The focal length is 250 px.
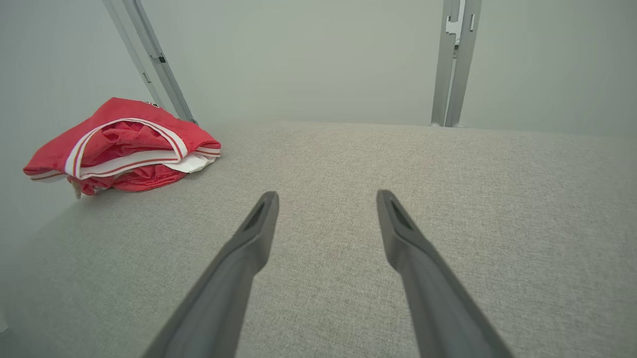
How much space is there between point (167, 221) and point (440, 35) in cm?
68.5

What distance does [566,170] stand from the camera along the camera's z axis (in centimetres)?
28.1

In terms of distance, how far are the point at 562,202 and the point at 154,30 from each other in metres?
1.199

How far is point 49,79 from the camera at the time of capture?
612 mm

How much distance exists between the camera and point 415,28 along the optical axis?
591 millimetres

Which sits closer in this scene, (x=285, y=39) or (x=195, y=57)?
(x=285, y=39)

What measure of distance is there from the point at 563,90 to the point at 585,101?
0.183 ft

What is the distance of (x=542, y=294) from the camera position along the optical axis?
0.180 m

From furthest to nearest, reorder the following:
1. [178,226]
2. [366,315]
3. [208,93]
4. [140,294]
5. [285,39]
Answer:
[208,93] → [285,39] → [178,226] → [140,294] → [366,315]

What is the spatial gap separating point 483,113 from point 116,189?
0.842 meters

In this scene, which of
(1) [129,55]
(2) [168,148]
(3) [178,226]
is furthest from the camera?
(1) [129,55]

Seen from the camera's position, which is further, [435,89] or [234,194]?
[435,89]

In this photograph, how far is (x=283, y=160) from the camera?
0.390 meters

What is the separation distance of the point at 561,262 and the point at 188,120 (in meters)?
1.193

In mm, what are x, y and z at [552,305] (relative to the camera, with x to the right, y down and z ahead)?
(174, 95, 173)

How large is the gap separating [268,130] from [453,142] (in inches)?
13.61

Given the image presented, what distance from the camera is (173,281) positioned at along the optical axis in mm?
253

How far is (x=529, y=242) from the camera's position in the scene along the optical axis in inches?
8.43

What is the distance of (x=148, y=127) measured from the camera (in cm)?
38.4

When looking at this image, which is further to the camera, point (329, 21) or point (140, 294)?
point (329, 21)

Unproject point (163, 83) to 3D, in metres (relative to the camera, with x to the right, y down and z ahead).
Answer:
(-0.599, -0.367, 0.938)

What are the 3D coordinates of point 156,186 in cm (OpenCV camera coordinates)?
(-25.9, 1.4, 38.9)

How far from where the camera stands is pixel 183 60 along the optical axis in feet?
2.996
